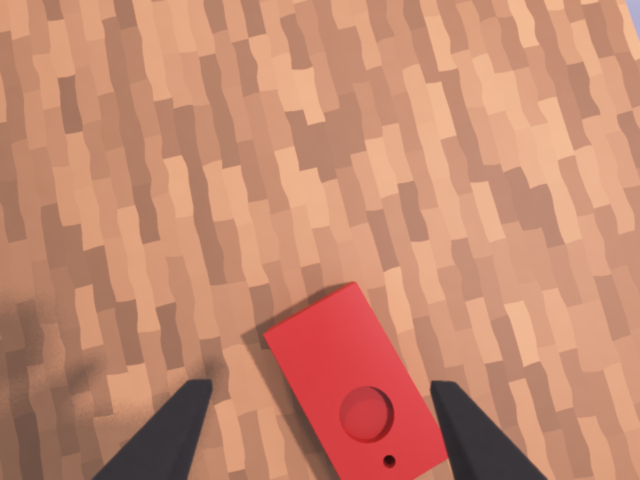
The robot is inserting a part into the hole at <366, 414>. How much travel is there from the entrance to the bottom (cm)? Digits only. 0.6
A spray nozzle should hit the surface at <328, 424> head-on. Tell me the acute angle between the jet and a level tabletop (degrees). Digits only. 90
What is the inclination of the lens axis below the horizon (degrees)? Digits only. 84
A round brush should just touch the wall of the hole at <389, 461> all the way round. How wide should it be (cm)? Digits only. 0.7
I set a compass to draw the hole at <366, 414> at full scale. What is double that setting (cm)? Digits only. 3.0
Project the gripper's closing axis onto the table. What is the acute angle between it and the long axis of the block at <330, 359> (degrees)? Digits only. 60
